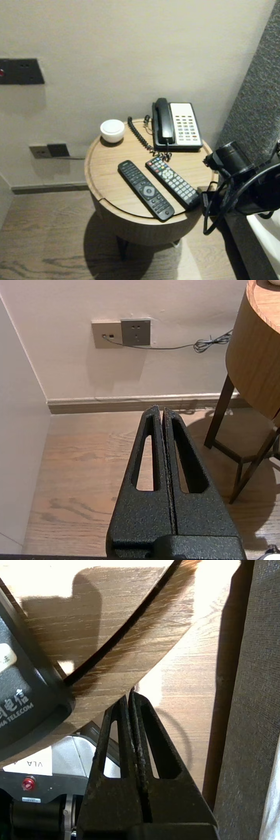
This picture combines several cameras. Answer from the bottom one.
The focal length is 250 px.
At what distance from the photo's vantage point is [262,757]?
52.2cm

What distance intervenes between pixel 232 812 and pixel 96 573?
0.693 meters

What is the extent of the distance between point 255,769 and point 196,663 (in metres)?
0.301

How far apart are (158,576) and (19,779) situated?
541 mm

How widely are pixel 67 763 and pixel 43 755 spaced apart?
5.2 cm

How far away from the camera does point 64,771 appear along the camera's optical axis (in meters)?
0.508

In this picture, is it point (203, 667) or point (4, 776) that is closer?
point (4, 776)

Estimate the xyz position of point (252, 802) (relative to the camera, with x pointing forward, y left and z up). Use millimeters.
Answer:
(563, -230, -214)

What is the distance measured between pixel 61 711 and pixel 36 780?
489mm

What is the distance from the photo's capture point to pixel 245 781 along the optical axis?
23.49 inches

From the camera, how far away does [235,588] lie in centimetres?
66.7

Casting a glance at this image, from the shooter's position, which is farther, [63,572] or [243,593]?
[243,593]

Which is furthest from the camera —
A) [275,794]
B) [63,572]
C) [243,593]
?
[243,593]

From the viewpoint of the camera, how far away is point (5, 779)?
1.675 ft

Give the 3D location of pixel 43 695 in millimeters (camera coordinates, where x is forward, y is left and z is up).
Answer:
(95, 38, 2)

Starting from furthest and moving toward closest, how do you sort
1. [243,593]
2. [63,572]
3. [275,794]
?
[243,593] > [275,794] > [63,572]

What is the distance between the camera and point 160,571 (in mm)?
102

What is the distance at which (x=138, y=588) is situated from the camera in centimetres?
10.2

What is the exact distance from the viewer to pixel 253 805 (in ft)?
1.822

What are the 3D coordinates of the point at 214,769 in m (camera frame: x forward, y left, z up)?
(0.835, -0.228, -0.220)

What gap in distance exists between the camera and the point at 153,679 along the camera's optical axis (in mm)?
718

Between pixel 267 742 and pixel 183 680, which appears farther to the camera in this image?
pixel 183 680

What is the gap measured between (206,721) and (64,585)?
2.388 ft
